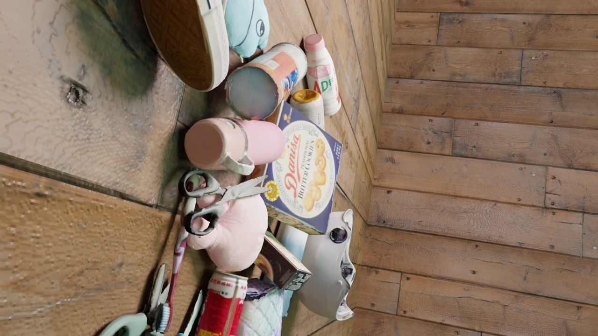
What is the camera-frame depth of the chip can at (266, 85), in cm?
60.9
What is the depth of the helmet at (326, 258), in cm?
100.8
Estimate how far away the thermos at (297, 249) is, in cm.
84.2
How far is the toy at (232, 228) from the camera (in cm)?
57.8
